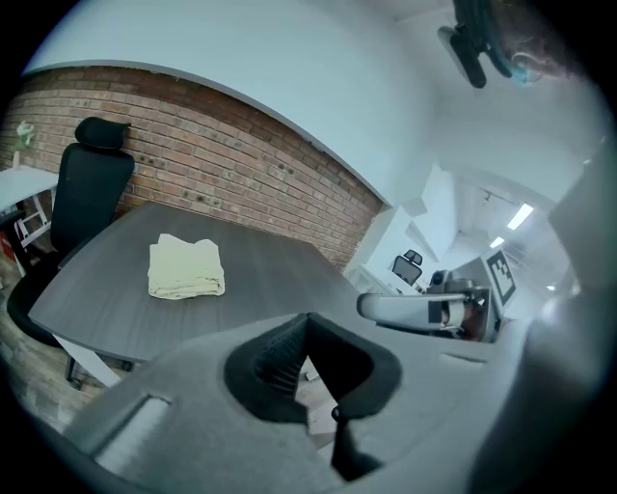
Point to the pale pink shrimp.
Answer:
No pale pink shrimp in view, so I can't say.
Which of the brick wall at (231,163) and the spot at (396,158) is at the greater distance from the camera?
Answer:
The spot at (396,158)
